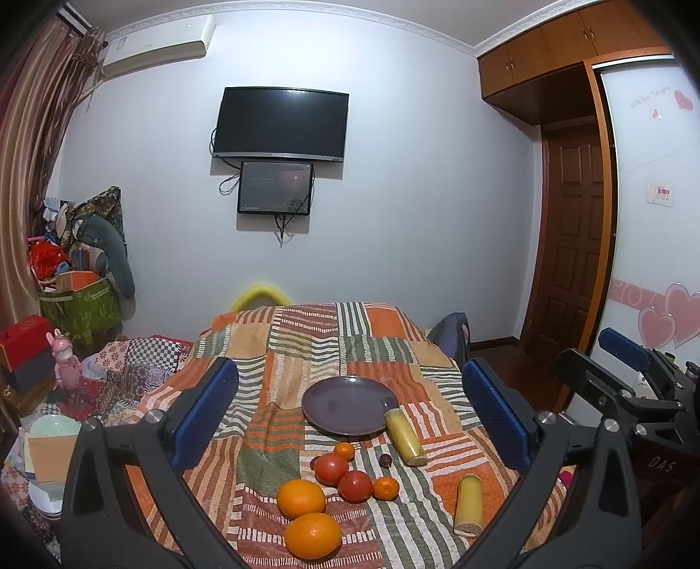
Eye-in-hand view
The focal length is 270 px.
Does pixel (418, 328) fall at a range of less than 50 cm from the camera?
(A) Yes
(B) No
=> (B) No
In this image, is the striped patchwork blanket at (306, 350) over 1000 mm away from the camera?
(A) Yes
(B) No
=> (B) No
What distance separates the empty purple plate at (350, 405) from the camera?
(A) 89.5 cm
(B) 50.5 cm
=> (B) 50.5 cm
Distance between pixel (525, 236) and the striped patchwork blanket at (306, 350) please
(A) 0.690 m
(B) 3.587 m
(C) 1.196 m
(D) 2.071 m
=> (D) 2.071 m
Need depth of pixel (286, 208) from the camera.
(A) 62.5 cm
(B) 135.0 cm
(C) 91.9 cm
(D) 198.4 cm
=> (B) 135.0 cm
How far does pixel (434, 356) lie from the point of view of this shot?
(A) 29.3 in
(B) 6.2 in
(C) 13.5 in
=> (A) 29.3 in
